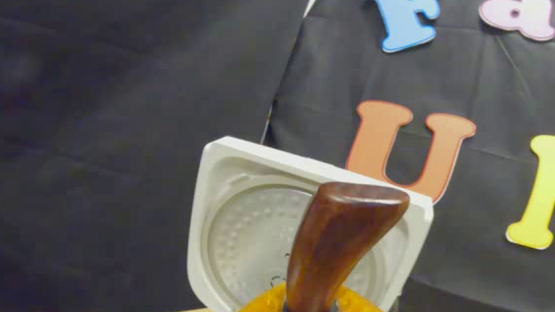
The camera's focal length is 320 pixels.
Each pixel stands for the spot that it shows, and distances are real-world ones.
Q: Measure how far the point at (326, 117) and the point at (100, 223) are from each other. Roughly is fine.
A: 30 in
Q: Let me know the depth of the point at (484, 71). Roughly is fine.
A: 27 in
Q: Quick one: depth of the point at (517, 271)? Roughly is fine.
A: 20 in
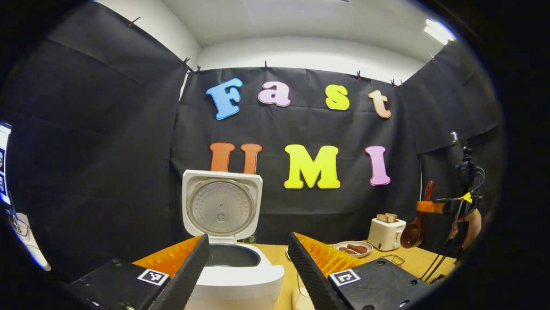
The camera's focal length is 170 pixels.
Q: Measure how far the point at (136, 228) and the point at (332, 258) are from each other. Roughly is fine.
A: 37 in
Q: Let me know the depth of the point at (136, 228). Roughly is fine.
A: 22 in
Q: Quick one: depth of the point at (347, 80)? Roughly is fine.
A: 43 in
